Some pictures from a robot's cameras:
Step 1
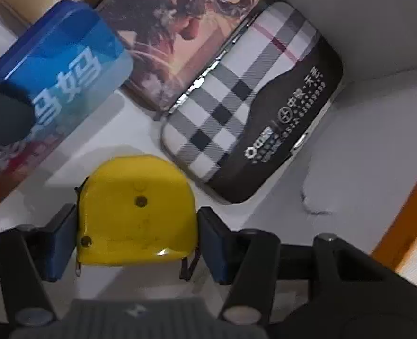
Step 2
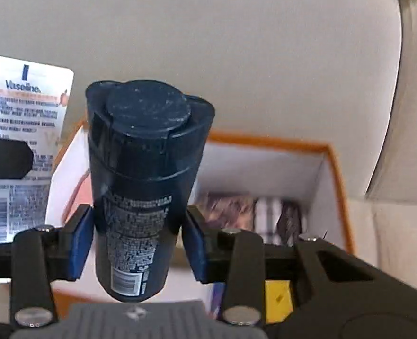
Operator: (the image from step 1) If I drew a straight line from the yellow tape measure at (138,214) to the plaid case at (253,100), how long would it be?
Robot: 9.4cm
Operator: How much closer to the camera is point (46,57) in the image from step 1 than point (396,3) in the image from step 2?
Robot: 28.4cm
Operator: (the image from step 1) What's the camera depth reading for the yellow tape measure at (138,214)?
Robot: 11.9cm
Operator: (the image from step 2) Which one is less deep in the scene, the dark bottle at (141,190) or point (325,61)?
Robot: the dark bottle at (141,190)
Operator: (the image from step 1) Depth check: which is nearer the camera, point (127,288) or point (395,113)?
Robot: point (395,113)
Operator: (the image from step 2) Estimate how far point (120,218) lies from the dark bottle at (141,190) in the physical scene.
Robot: 1.5cm
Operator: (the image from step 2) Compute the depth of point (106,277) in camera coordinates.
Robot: 12.9cm
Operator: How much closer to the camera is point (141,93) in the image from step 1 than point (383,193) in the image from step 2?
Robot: 35.2cm
